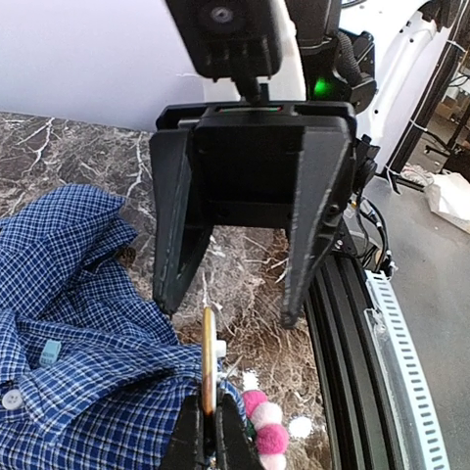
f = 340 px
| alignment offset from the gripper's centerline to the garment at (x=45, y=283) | left 12.3cm, then down 5.2cm |
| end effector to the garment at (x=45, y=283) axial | 15.0cm |
